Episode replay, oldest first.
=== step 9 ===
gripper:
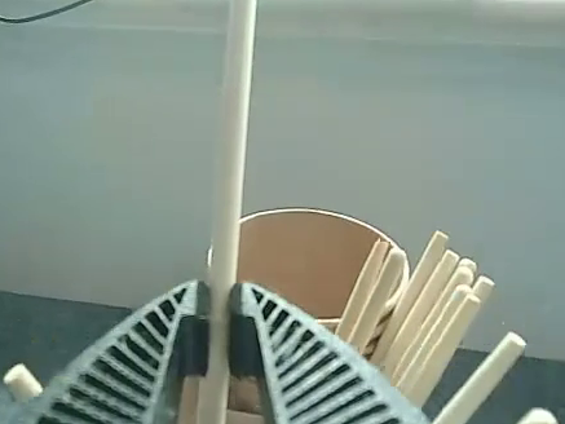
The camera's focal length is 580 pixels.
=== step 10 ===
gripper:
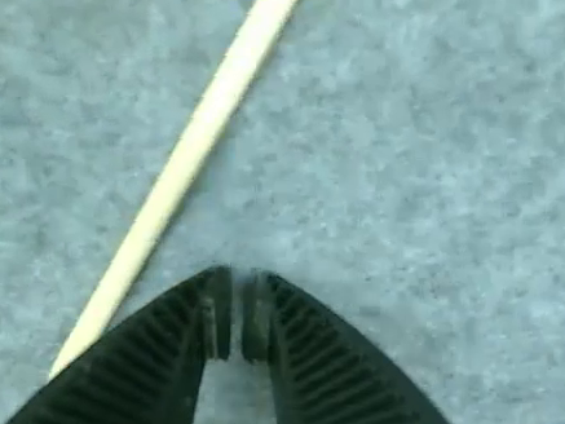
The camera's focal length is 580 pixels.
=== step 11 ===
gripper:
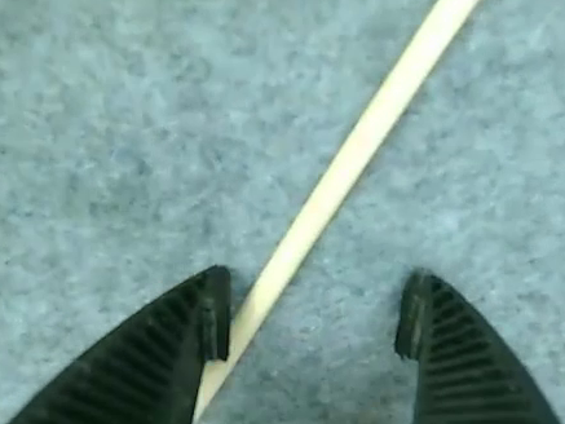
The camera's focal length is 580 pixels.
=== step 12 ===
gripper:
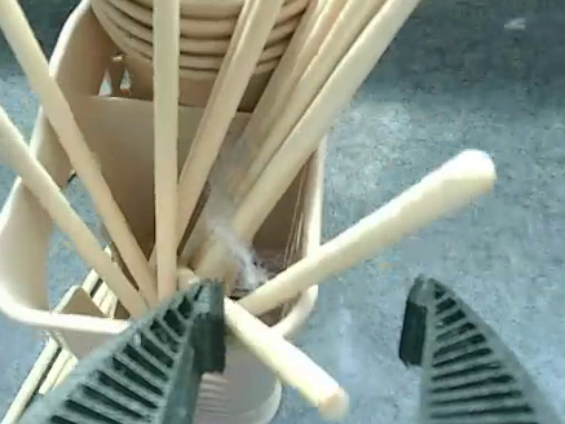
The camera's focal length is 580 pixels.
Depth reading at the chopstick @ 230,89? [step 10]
~0.096 m
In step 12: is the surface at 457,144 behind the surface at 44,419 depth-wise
yep
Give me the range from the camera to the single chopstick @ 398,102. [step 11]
~0.100 m
